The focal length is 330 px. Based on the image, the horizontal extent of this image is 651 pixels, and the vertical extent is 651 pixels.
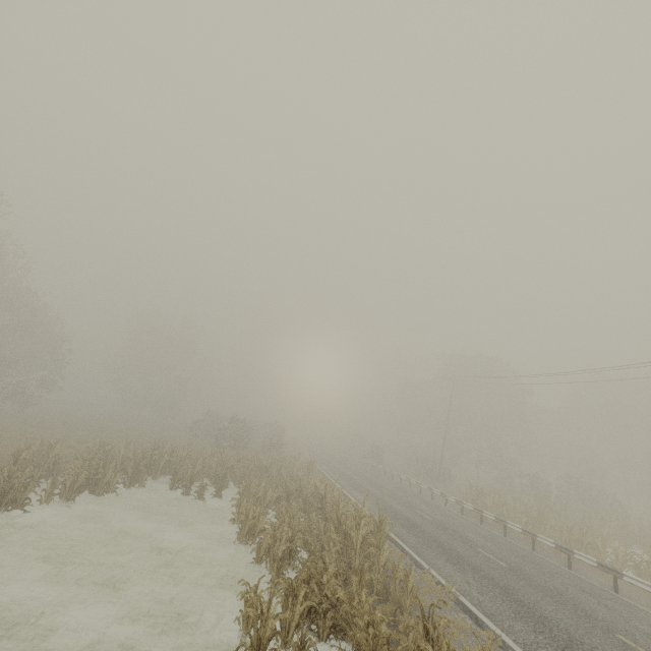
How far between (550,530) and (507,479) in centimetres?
1646

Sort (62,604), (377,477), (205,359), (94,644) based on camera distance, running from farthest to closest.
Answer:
(205,359) → (377,477) → (62,604) → (94,644)

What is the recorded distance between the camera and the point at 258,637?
6.64 m

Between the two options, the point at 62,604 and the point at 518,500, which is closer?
the point at 62,604

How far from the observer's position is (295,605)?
750cm

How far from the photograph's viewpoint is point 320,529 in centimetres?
1292

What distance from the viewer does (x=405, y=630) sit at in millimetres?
7703

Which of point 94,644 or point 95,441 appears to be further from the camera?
point 95,441

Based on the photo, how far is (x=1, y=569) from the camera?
9.14 meters

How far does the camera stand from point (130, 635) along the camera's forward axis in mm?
7480

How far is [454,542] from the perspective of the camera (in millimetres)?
14797

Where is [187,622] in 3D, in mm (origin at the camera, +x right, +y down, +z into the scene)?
(-3490, 7508, 8242)

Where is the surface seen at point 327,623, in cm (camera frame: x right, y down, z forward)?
(3, 670, 733)

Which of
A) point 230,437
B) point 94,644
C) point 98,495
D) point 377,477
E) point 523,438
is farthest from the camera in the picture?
point 523,438

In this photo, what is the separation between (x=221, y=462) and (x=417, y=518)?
12.2m

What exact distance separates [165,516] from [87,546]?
417 centimetres

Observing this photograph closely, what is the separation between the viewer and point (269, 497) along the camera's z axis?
16188mm
